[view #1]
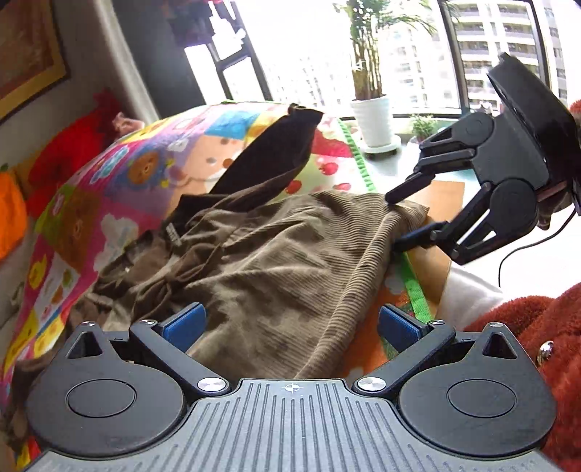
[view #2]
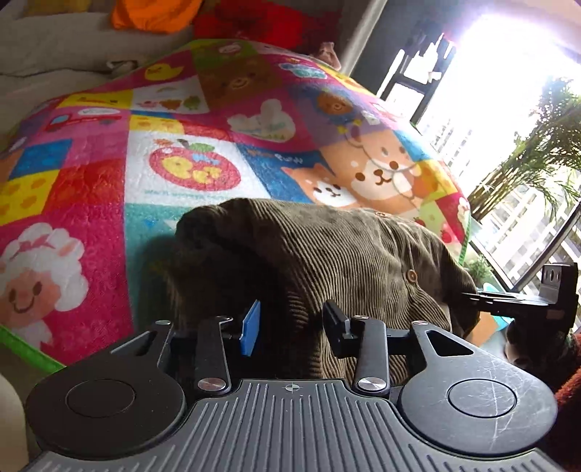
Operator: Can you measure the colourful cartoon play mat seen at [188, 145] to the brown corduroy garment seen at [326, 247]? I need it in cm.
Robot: 32.8
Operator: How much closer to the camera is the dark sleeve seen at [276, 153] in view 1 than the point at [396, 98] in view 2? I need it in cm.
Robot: 226.0
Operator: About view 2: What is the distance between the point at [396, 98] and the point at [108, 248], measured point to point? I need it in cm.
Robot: 332.8
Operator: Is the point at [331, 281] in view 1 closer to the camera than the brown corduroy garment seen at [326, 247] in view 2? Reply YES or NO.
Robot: NO
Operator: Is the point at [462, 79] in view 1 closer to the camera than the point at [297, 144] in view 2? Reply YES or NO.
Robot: NO
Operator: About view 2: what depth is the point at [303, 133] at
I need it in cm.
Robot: 56.0
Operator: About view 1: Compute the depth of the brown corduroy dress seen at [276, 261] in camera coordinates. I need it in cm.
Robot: 25.1
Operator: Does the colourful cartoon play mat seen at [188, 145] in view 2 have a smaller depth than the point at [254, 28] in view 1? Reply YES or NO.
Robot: YES
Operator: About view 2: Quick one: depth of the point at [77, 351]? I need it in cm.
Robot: 12.2
